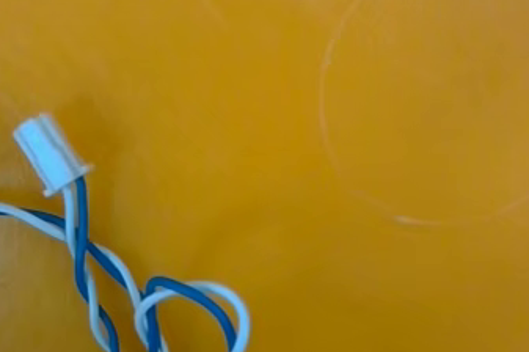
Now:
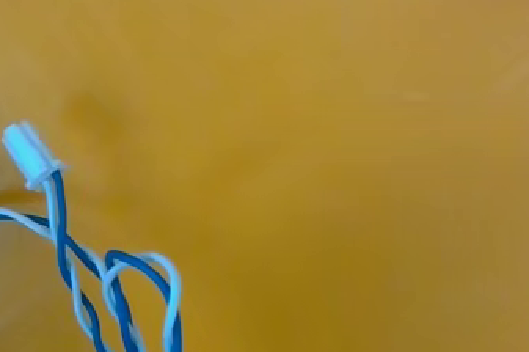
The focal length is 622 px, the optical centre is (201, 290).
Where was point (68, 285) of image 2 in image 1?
moved
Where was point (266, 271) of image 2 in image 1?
out of view
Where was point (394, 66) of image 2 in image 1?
[382, 193]
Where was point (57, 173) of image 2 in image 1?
moved
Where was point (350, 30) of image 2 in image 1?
[326, 153]
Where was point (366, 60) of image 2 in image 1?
[347, 186]
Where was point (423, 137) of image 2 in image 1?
[420, 271]
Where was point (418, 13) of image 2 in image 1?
[408, 131]
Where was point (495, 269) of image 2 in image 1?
out of view
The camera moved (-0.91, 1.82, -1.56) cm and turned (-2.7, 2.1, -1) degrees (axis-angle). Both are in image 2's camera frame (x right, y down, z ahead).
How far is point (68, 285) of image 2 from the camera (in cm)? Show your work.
In image 1: it moved, so can't triangulate
Estimated depth ≈ 10.6 cm
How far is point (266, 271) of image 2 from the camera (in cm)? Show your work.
In image 1: out of view, so can't triangulate
Estimated depth ≈ 10.7 cm
